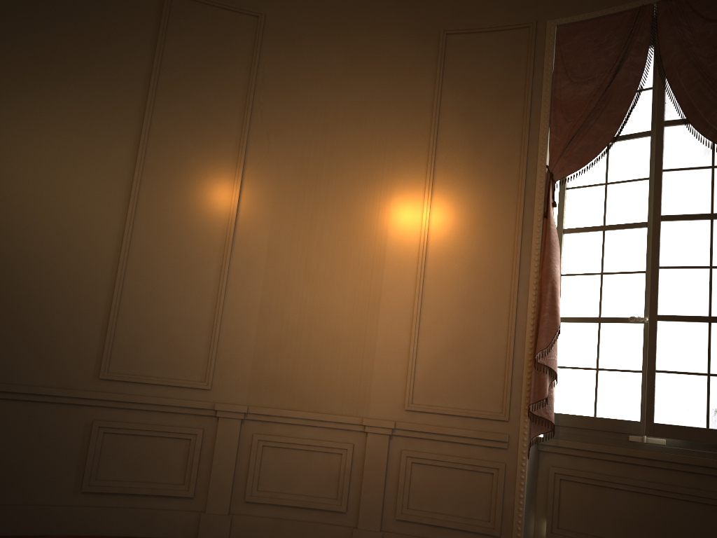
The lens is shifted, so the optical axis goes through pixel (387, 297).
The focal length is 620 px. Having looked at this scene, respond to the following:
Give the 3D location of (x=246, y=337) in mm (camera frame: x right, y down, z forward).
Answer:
(-976, 275, 4317)

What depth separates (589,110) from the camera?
13.3ft

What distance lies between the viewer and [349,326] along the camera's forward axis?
4354 mm

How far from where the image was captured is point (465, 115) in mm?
4480

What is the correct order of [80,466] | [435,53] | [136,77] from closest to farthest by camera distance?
[80,466]
[136,77]
[435,53]

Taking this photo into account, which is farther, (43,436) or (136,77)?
(136,77)

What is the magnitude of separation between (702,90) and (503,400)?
224cm

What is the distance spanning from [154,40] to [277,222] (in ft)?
5.06

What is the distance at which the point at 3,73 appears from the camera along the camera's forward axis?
12.8 ft

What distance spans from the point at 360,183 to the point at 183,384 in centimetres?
187

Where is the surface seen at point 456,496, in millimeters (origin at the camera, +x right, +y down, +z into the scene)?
(451, 1285, 4018)

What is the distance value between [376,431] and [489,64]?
8.95 feet

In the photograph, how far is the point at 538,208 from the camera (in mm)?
4153

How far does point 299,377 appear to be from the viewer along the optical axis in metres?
4.30

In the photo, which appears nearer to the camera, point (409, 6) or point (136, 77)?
point (136, 77)

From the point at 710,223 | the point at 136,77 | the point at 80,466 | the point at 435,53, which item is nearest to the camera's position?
the point at 710,223

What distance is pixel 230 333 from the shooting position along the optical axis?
430 centimetres

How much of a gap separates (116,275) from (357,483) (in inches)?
83.8

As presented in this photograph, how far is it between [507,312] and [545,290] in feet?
1.09

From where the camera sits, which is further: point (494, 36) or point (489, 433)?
point (494, 36)

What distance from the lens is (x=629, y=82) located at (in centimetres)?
401

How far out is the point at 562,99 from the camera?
4216mm

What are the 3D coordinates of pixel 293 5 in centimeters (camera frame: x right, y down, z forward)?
(-71, -221, 472)
